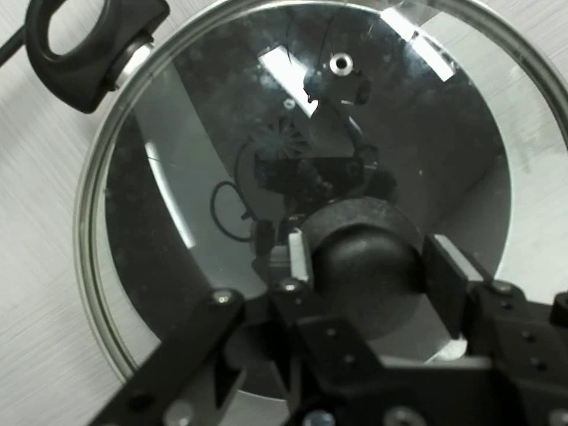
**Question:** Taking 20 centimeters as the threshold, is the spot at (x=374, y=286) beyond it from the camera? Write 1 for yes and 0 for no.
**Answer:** 0

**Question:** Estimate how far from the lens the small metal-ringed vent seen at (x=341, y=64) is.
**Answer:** 21.3 centimeters

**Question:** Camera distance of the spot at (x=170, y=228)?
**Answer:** 23.0 centimeters

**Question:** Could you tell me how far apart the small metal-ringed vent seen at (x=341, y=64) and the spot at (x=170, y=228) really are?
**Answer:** 12.1 centimeters

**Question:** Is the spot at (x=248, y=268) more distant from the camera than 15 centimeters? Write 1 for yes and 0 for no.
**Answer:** 1

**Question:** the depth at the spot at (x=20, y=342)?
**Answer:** 40.8 centimeters

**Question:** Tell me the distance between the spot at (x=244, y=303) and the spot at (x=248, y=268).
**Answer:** 11.8 centimeters

